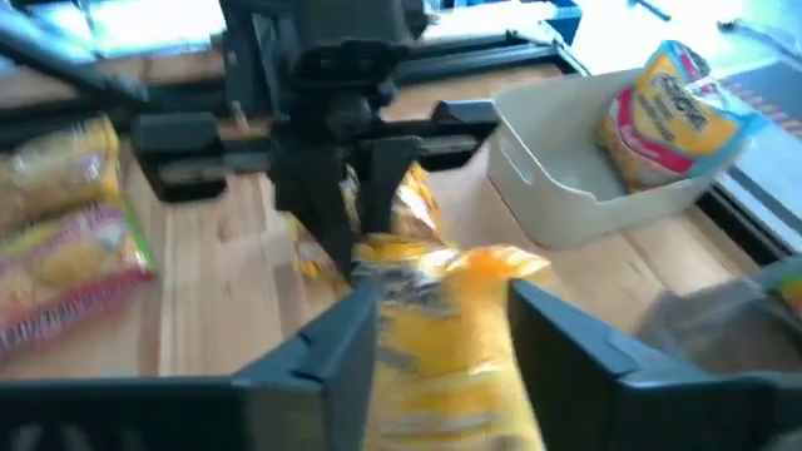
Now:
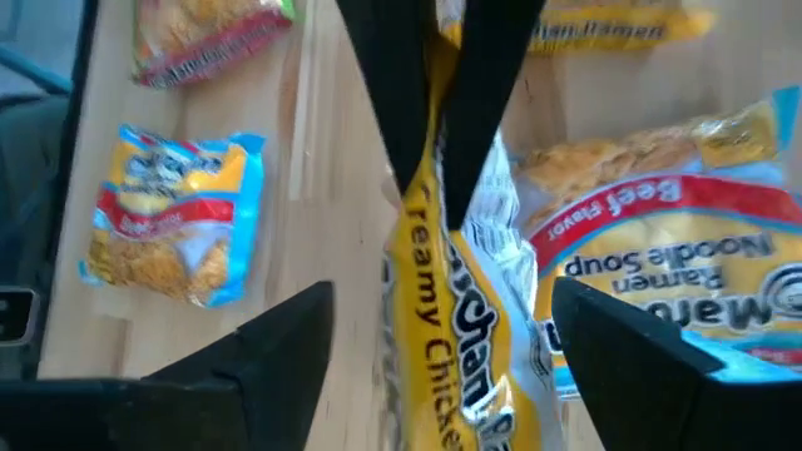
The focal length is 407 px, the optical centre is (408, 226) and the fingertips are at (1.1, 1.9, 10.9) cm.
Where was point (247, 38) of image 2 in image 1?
[105, 293]
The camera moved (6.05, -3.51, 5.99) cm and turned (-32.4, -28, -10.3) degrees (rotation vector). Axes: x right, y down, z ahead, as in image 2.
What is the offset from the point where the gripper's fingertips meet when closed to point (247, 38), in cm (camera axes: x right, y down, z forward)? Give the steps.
Same point in image 1: (105, 293)
Lens distortion: small
Without the rotation = (105, 293) rotated by (32.4, 28, 10.3) degrees = (349, 25)
Parallax in x = 349 - 247 = 102 px
Pixels from centre = 349 - 408 = -59 px
Depth = (focal length · move right - pixels from centre · move ahead) / parallax = (407 · 6.05 - (-59) · 5.99) / 102 = (2462.35 - (-353.41)) / 102 = 2815.76 / 102 = 27.6 cm
Right of the camera ≈ -11.0 cm
Down from the camera ≈ -12.8 cm
Offset = (right, down, depth) - fingertips = (-11.0, -12.8, 27.6) - (1.1, 1.9, 10.9) = (-12.1, -14.7, 16.7) cm
Would the fingertips close on that exact spot? no
